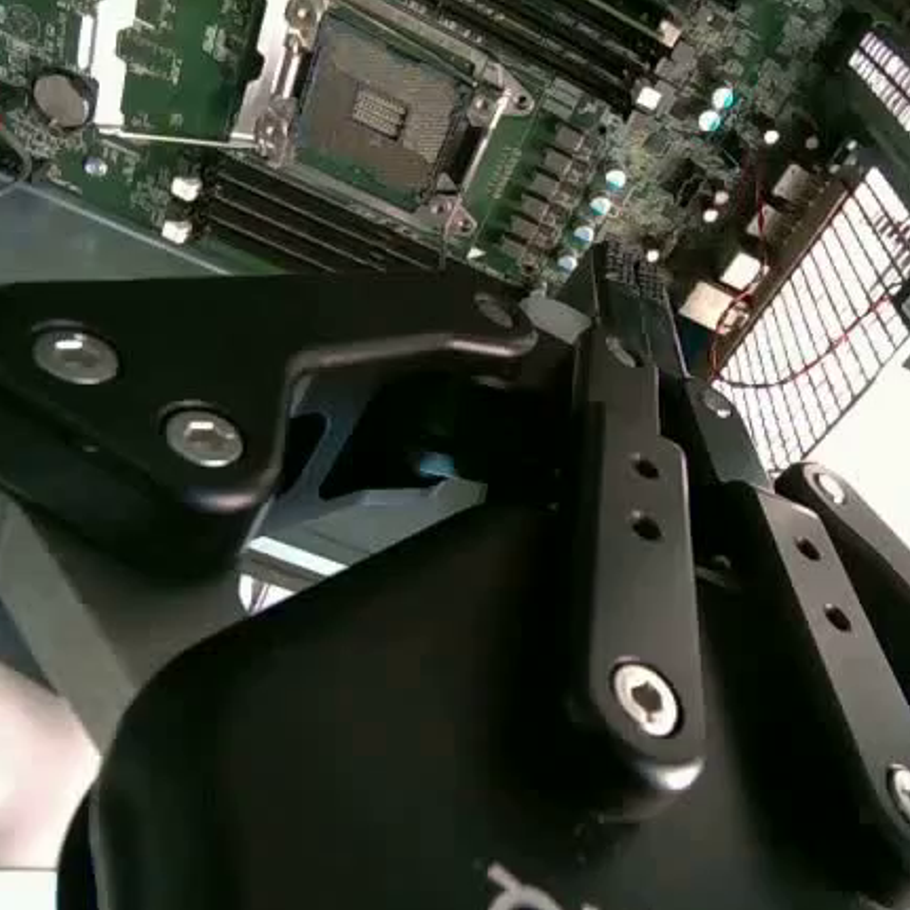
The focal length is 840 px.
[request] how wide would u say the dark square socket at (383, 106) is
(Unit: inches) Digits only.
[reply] 3.3
